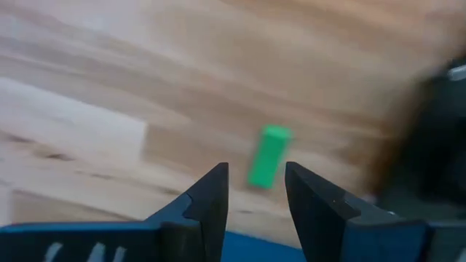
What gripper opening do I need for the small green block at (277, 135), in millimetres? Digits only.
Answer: 21
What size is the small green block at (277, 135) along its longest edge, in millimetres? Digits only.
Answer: 53
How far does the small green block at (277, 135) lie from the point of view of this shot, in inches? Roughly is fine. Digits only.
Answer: 7
